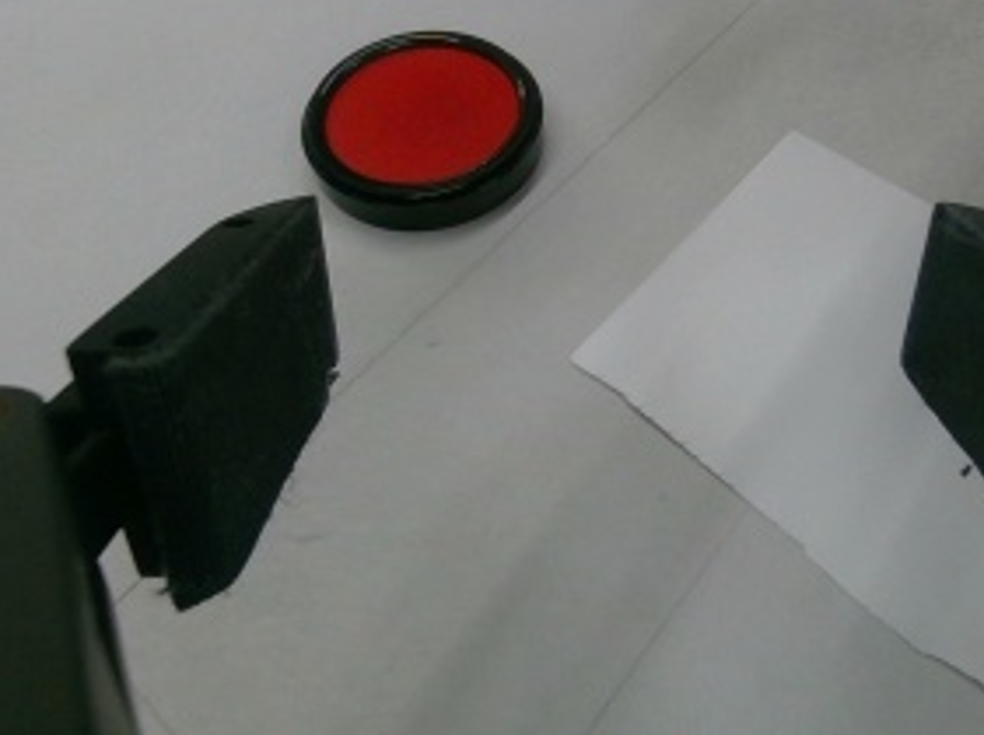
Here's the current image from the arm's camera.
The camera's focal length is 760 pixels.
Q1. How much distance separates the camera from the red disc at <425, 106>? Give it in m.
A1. 0.219 m

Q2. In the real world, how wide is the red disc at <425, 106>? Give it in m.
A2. 0.055 m

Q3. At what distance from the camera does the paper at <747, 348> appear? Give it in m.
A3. 0.189 m

